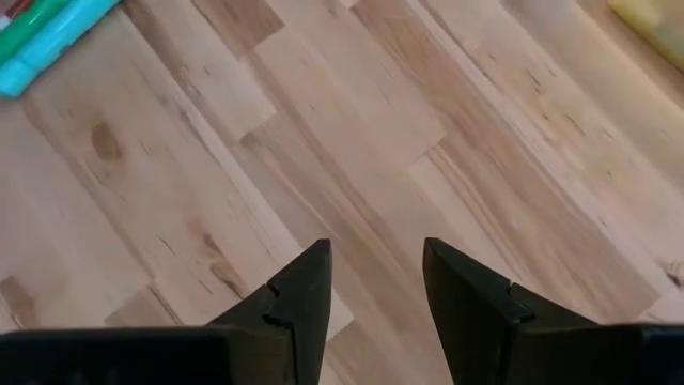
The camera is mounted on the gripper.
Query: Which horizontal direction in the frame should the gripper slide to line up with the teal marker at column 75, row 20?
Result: Left
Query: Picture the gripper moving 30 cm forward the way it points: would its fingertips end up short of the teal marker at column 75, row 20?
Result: Nope
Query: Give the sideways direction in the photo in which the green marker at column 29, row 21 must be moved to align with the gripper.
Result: Right
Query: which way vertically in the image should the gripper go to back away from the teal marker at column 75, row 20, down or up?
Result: Down
